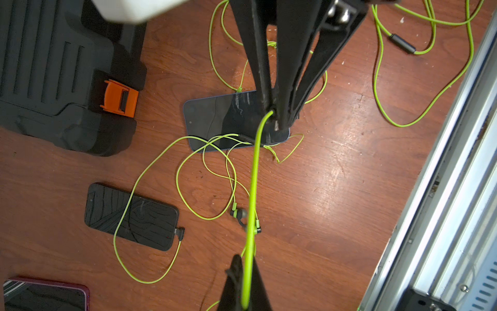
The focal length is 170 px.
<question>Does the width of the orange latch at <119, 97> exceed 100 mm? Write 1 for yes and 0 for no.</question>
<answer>0</answer>
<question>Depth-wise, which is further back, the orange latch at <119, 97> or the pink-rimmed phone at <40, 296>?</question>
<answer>pink-rimmed phone</answer>
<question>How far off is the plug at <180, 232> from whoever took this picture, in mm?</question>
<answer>279</answer>
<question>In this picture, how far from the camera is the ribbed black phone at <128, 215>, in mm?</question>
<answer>284</answer>
